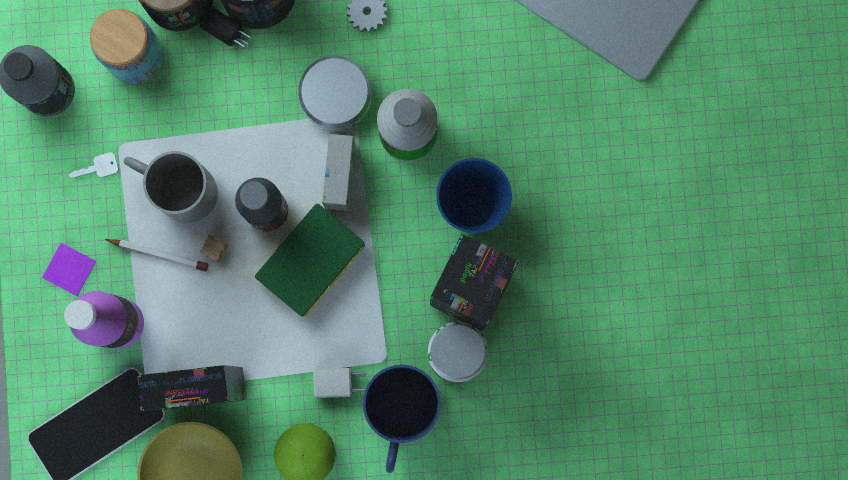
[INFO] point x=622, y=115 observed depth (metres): 2.01
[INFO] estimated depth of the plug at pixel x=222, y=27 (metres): 1.99
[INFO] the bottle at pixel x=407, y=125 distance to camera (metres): 1.84
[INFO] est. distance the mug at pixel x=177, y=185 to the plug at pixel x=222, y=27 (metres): 0.19
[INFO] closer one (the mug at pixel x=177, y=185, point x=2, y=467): mug at pixel x=177, y=185
